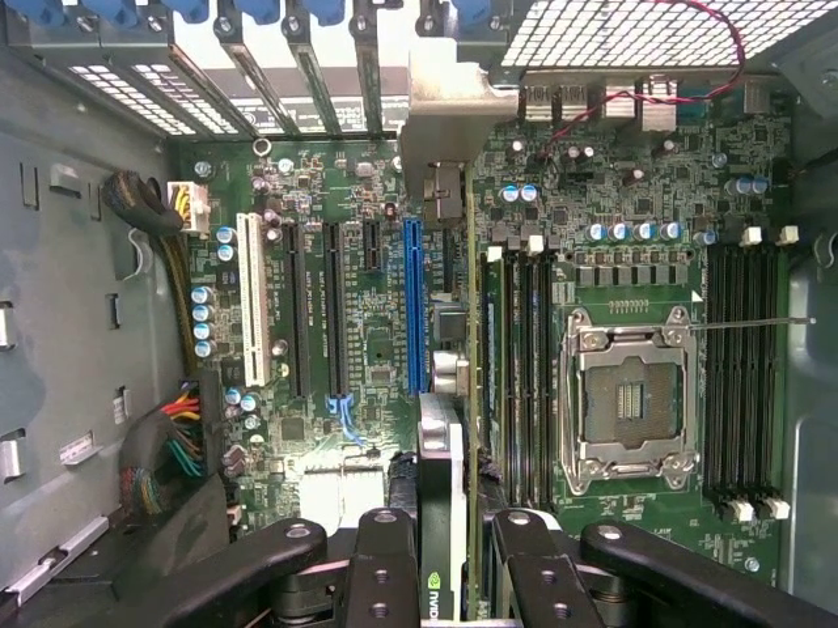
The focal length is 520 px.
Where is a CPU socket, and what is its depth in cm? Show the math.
Position in the image: (630, 376)
Edges: (629, 326), (629, 476)
Size in the image = 476 - 326 = 150 px
True size ~ 8.3 cm
Distance = focal length * true size / size in the image = 520 * 8.3 / 150 = 28.8 cm
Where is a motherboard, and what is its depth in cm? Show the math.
Position in the image: (630, 404)
Edges: (222, 379), (785, 338)
Size in the image = sqrt((785 - 222)**2 + (379 - 338)**2) = 564 px
True size ~ 30.6 cm
Distance = focal length * true size / size in the image = 520 * 30.6 / 564 = 28.2 cm
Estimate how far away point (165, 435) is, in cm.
21.7
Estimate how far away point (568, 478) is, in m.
0.281
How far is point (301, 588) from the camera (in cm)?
9.3
